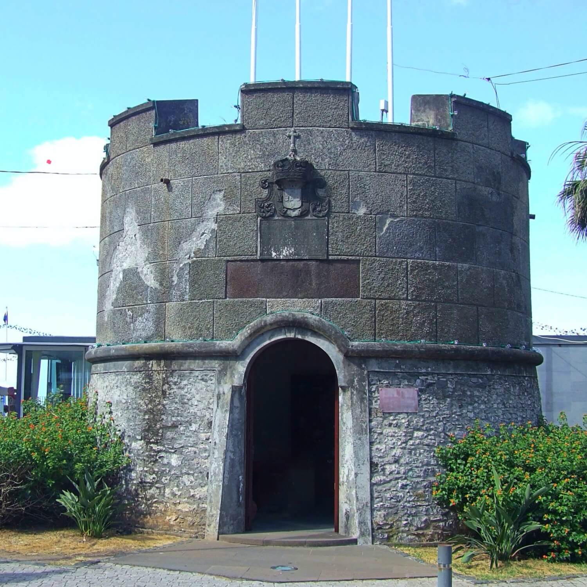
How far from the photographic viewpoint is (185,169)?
1058 centimetres

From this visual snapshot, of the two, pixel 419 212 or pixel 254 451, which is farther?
pixel 254 451

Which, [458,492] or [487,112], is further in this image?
[487,112]

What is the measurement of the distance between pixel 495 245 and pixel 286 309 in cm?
321

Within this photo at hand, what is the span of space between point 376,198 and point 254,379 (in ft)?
12.4

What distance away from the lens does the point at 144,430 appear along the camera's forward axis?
10.1 m

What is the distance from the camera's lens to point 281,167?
10.0m

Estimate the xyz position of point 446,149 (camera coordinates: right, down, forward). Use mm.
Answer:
(2114, -1989, 10523)

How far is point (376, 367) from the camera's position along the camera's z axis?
9711mm

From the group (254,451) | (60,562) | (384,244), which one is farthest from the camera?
(254,451)

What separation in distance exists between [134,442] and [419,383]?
3.85 meters

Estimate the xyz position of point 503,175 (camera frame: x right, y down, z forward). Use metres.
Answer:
(3.06, -1.72, 11.12)

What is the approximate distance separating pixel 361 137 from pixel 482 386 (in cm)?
369

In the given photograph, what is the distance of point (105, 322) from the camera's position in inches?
451

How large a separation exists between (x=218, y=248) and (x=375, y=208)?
2.16 m

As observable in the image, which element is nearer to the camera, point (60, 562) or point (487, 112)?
point (60, 562)

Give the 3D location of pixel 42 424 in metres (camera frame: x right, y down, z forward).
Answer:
(-3.44, 1.80, 10.48)

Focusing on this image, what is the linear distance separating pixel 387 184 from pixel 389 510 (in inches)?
166

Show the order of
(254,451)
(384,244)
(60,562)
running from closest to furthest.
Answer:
(60,562) → (384,244) → (254,451)

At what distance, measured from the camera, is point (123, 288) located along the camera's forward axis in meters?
11.0

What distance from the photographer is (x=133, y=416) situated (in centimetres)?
1029

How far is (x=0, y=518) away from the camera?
9961 millimetres

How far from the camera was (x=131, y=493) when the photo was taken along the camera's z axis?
10.0 m
